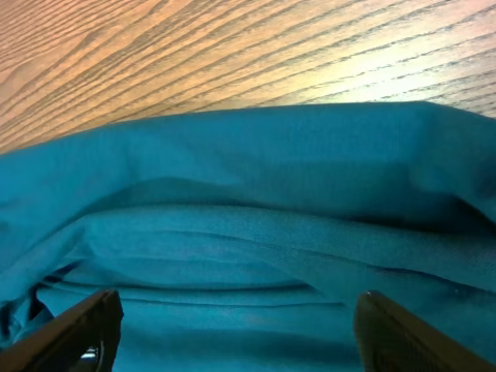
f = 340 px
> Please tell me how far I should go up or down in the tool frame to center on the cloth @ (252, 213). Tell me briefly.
You'd move 25 mm down.
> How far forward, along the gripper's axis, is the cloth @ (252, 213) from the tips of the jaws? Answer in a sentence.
Along the gripper's pointing direction, the cloth @ (252, 213) lies ahead of the fingertips by 98 mm.
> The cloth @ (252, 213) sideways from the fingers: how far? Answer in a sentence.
The TCP must translate sideways to align with the cloth @ (252, 213), by 9 mm to the right.
